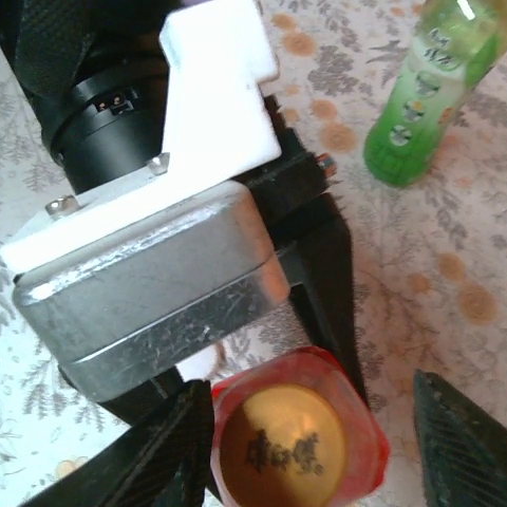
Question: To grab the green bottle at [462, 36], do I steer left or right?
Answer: Right

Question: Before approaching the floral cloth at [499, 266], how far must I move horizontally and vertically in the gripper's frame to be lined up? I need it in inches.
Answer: 7.2 in to the right and 4.5 in down

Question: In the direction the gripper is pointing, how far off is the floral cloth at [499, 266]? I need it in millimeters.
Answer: 276 mm

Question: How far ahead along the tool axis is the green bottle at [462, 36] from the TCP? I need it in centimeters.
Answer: 23.4 cm

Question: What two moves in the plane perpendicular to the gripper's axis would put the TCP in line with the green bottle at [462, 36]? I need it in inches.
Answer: 4.0 in to the right and 3.2 in up

